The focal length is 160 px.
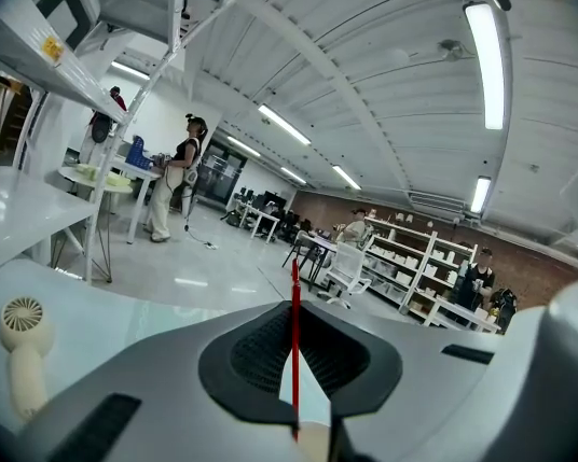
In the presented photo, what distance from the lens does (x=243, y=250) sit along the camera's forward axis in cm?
291.5

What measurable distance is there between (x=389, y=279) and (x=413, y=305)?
33.14 inches

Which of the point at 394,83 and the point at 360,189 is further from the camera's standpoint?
the point at 360,189

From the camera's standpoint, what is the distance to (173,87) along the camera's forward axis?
2.59 m

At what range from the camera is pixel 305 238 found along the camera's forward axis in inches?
112.01

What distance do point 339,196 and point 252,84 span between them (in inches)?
154.08

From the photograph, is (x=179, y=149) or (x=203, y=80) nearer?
(x=179, y=149)

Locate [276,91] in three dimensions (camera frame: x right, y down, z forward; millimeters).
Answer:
(-237, -2498, 2314)

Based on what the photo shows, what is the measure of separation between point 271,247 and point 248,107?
3396mm

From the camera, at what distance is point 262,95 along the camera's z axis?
8.353ft

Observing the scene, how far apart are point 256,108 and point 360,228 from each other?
3.37 metres

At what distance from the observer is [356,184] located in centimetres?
416.7

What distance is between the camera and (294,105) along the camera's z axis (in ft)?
8.38

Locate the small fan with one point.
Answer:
[22,336]

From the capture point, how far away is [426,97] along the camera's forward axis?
3.949 ft

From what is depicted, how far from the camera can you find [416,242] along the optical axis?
3.40 m

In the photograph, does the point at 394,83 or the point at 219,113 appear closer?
the point at 394,83

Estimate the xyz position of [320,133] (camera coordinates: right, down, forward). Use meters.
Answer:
(0.698, -2.161, 3.176)

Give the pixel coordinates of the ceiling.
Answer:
(379, 72)
